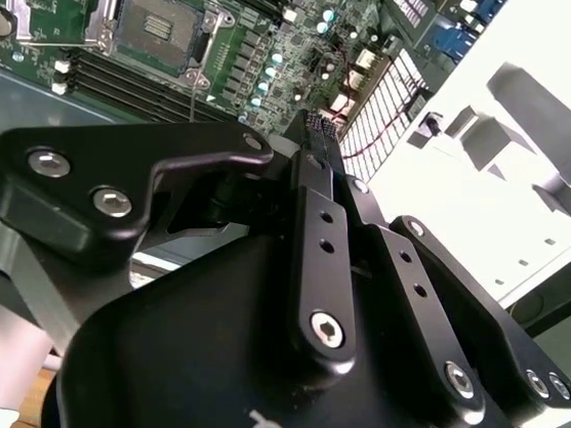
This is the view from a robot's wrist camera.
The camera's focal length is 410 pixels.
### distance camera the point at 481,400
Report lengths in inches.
About 2.9 inches.

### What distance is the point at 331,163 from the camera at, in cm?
About 14.2 centimetres.

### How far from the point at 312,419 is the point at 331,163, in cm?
About 9.4 centimetres.

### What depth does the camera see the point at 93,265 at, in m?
About 0.073 metres.

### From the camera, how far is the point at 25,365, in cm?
About 40.3 centimetres.

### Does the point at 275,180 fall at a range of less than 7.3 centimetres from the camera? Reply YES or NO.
NO.

